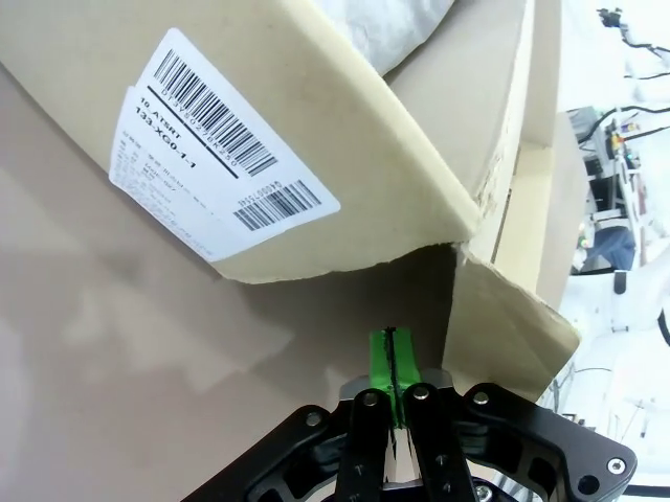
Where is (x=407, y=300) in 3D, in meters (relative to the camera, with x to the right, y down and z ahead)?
(0.045, 0.027, 0.239)

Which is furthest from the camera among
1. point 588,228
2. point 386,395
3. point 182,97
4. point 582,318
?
point 588,228

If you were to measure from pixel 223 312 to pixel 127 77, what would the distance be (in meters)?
0.11

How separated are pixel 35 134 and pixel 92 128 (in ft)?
0.13

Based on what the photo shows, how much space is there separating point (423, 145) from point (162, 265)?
0.382ft

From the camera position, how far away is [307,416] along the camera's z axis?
0.342 feet

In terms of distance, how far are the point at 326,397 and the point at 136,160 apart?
0.477 ft

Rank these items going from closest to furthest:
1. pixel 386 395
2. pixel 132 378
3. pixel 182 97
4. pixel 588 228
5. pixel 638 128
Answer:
1. pixel 182 97
2. pixel 386 395
3. pixel 132 378
4. pixel 638 128
5. pixel 588 228

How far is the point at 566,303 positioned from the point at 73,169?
2.418 ft

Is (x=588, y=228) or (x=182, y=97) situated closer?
(x=182, y=97)

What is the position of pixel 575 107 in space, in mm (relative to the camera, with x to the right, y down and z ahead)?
(299, -190, 387)

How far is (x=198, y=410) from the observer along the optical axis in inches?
5.75

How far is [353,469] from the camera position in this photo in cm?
8.2

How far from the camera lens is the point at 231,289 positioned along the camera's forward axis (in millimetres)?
163

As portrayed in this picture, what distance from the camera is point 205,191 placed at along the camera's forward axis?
0.10m

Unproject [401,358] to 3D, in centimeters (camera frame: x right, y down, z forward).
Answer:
(2.2, 3.5, 12.8)

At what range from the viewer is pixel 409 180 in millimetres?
78

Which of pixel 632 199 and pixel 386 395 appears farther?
pixel 632 199

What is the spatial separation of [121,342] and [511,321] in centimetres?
14.0

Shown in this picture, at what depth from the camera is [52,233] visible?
0.379 ft

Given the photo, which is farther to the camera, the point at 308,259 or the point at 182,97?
the point at 308,259

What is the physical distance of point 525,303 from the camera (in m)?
0.10

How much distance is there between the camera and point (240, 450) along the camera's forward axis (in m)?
0.15
